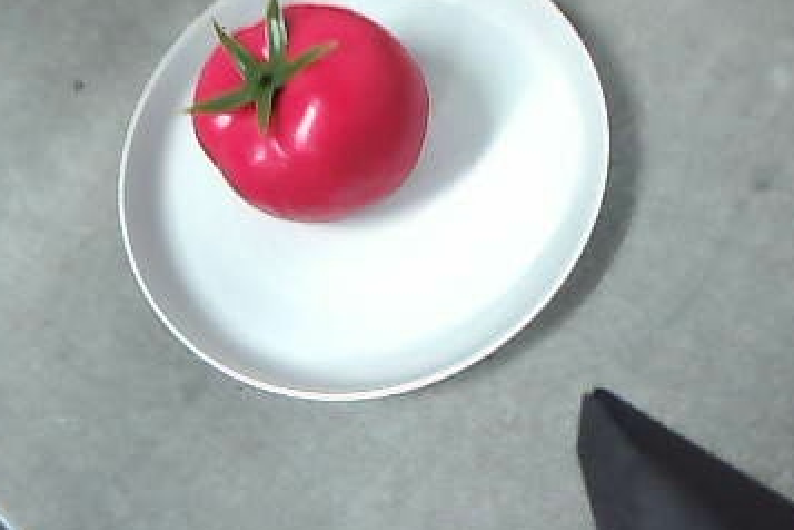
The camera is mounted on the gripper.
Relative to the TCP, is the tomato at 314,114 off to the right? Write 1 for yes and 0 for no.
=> 1
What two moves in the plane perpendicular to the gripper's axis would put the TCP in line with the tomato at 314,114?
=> 1.3 cm to the right, 2.7 cm down
